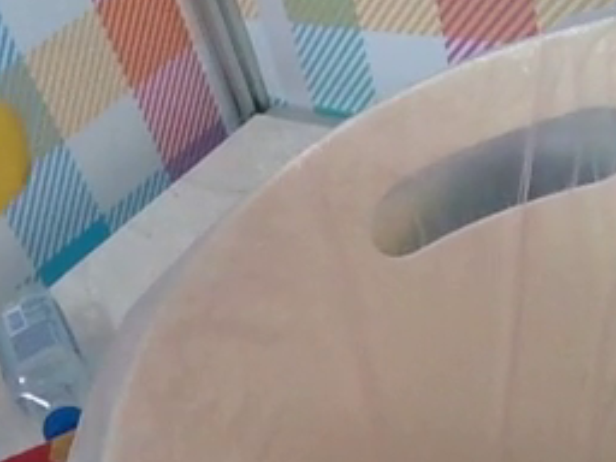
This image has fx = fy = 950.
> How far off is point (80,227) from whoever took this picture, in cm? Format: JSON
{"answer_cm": 90.4}
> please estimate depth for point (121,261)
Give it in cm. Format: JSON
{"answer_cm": 81.9}
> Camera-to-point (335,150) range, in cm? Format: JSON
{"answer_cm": 28.7}
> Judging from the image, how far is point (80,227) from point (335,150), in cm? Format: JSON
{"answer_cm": 65.8}
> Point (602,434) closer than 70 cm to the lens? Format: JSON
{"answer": true}
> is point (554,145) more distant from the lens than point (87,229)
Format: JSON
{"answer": false}
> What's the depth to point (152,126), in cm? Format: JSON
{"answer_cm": 94.4}
